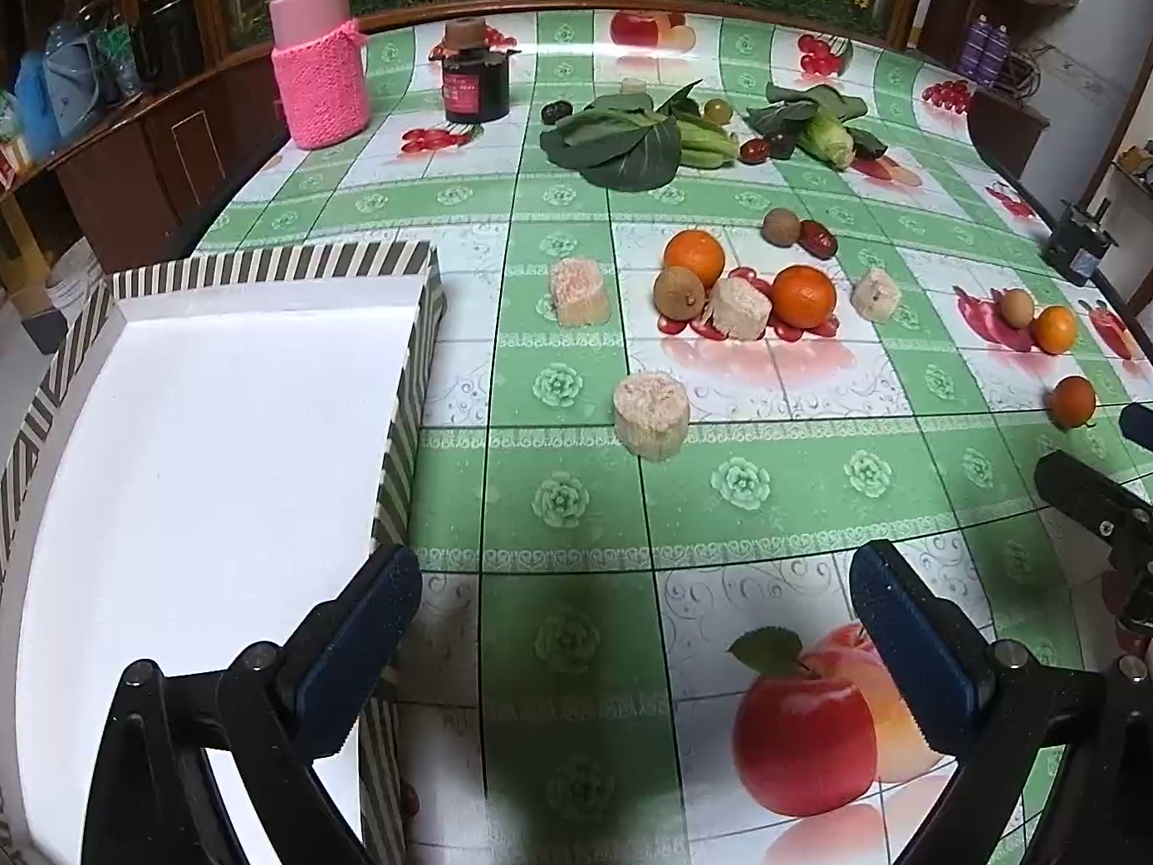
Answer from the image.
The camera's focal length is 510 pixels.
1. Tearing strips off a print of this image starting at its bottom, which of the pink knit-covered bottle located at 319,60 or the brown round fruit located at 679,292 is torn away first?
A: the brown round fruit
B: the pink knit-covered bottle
A: the brown round fruit
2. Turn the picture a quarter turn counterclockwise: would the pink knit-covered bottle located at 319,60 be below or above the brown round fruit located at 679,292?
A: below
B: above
A: below
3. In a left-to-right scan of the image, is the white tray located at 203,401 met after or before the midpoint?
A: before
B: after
A: before
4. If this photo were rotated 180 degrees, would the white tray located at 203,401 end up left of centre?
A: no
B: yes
A: no
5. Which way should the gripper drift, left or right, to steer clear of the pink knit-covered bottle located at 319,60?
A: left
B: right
B: right
